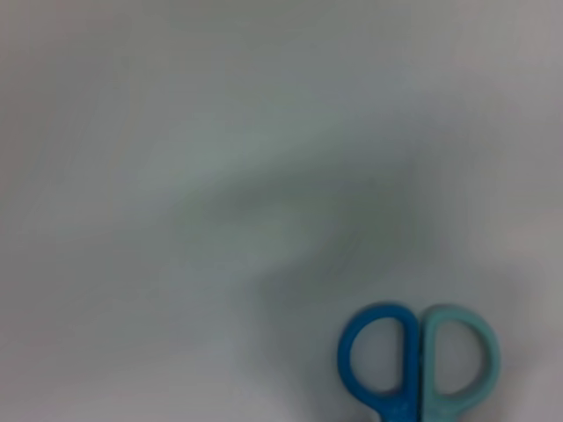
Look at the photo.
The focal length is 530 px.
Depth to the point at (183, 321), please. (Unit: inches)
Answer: 7.2
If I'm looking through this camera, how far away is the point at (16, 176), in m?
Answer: 0.182
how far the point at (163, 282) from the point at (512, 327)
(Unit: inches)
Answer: 4.7
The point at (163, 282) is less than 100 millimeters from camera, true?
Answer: no
